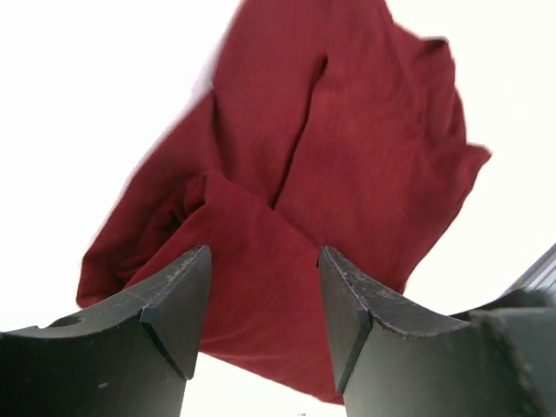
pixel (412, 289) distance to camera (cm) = 34.4
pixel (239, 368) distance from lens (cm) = 24.2
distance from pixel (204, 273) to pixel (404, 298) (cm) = 7.6
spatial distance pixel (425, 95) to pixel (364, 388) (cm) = 24.8
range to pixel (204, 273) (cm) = 13.6
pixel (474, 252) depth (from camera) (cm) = 40.2
